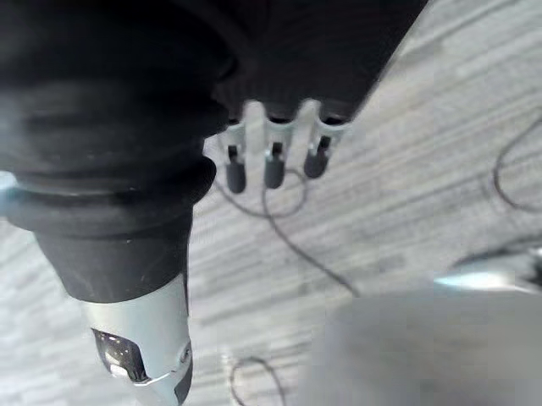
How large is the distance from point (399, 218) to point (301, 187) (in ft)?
0.690

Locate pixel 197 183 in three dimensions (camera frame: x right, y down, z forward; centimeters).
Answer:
(-1.7, -0.7, 6.4)

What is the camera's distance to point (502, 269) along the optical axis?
0.407m

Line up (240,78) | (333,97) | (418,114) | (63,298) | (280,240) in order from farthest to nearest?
(63,298) → (280,240) → (418,114) → (333,97) → (240,78)

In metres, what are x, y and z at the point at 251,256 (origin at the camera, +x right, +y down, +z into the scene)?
(-0.033, 0.114, 0.641)

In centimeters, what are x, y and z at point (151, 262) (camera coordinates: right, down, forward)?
(-2.7, 1.2, 6.2)

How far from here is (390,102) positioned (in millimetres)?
506

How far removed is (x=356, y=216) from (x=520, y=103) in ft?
1.071

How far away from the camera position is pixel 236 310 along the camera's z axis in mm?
652

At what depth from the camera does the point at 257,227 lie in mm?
635

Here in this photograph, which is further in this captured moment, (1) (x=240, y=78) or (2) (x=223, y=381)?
(2) (x=223, y=381)

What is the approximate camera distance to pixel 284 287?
0.598 meters

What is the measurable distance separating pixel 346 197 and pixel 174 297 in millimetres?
514

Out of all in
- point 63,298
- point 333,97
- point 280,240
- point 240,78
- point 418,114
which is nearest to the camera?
point 240,78

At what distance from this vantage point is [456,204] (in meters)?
0.453

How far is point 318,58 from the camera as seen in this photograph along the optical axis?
7.7 cm

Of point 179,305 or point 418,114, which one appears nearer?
point 179,305

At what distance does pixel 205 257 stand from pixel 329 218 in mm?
353

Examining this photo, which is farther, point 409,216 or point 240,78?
point 409,216

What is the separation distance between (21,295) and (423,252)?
145.6 cm

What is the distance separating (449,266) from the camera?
454 millimetres

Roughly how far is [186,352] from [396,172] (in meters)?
0.517

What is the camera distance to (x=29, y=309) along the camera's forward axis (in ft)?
3.356
